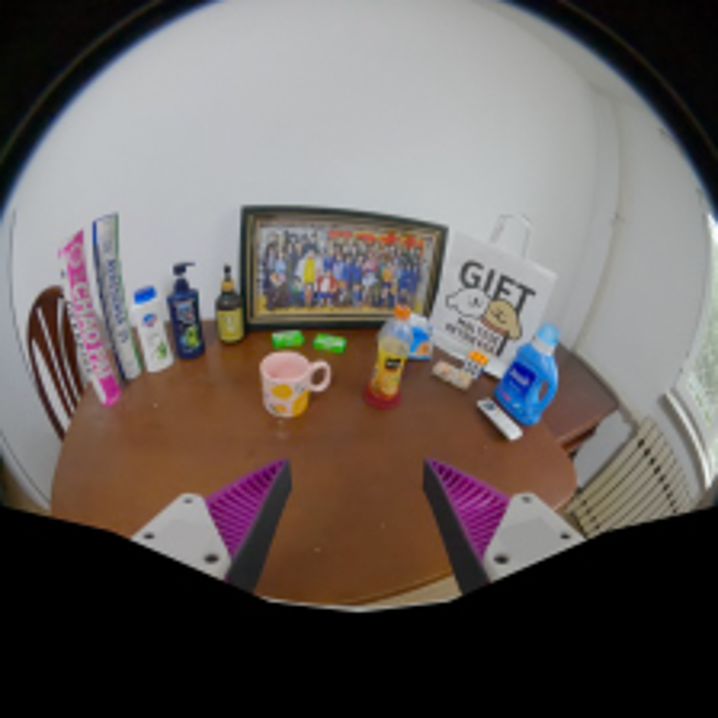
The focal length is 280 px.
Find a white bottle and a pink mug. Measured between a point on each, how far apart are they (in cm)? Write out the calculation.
White bottle: pixel (149, 318), depth ≈ 48.4 cm
Pink mug: pixel (293, 399), depth ≈ 50.9 cm
Gap across the image ≈ 38.0 cm
Depth gap = 50.9 - 48.4 = 2.5 cm
Distance = √(gap across the image² + depth gap²) = √(38.0² + 2.5²) = 38.1 cm
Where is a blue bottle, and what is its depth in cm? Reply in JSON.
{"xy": [530, 383], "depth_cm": 58.2}
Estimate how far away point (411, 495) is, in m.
0.429
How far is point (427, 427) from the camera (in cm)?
56.6
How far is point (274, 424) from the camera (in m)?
0.511
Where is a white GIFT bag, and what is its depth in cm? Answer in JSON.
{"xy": [492, 299], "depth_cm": 69.1}
